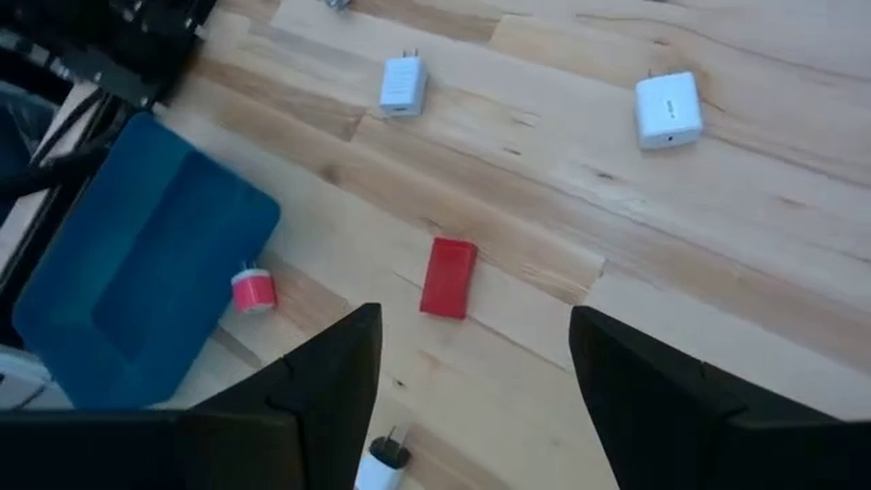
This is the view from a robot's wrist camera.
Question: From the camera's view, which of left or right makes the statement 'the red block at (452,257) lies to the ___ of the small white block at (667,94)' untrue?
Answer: right

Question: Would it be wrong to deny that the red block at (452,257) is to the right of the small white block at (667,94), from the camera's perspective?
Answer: no

